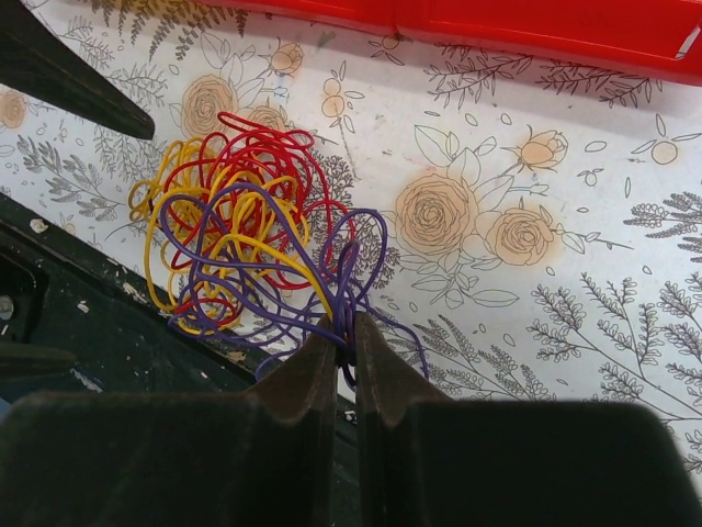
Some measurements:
Which of these is closer to the viewer: point x=475, y=131 or point x=25, y=289?
point x=475, y=131
Between point x=518, y=373 and point x=80, y=244, which is further from where the shot was taken?
point x=80, y=244
distance from camera to point x=584, y=284?
about 18.9 cm
the depth at point x=45, y=200?
about 30.4 cm
Let me check the distance from point x=25, y=289 to point x=518, y=373.
about 34.0 cm
